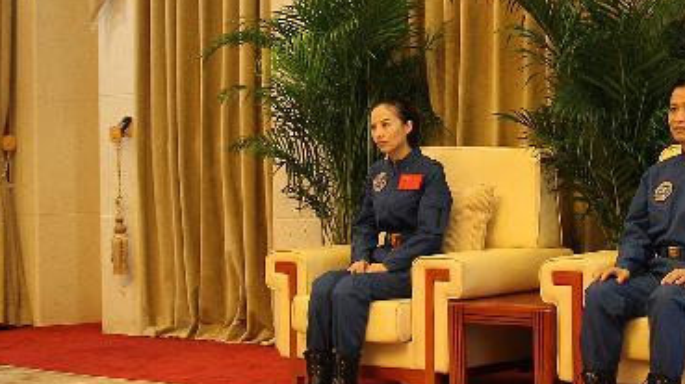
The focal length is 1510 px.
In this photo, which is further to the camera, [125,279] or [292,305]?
[125,279]

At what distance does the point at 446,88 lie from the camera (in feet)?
23.1

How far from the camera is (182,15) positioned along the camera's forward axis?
833 cm

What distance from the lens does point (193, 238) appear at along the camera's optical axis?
8.31 metres

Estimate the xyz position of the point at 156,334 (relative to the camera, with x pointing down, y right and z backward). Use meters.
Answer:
(0.78, -1.01, -8.47)

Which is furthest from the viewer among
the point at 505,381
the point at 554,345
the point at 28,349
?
the point at 28,349

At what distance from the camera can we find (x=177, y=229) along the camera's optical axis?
8.36 metres

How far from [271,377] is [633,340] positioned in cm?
217

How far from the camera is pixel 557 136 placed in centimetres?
603

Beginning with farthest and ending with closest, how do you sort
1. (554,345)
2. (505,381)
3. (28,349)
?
(28,349) → (505,381) → (554,345)

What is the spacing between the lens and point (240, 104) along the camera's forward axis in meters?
7.99

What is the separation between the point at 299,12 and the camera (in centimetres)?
692

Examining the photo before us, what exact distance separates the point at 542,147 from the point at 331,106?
46.0 inches

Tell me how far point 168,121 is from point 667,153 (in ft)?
11.9

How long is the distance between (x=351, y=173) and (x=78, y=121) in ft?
9.79

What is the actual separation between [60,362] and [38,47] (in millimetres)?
2415

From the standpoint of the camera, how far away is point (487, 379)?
248 inches

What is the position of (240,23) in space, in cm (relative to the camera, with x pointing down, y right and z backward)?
(-89, -53, -804)

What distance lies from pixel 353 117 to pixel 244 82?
128 cm

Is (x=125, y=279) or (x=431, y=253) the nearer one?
(x=431, y=253)

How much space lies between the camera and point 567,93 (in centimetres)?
582

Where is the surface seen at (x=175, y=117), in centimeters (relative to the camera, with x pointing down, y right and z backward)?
(-41, -90, -837)
